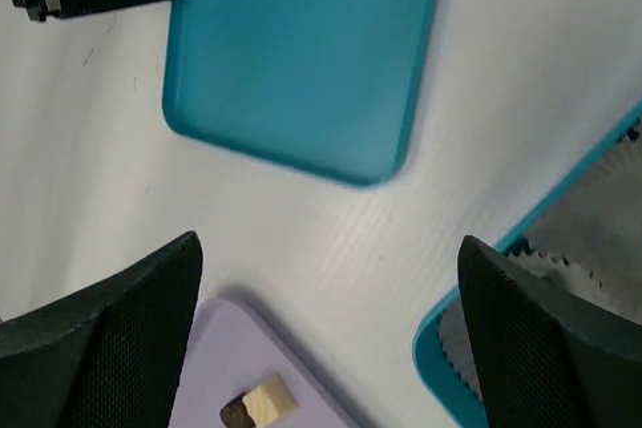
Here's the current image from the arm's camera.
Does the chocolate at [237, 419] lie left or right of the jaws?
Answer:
left
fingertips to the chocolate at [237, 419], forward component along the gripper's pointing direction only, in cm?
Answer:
1.5 centimeters
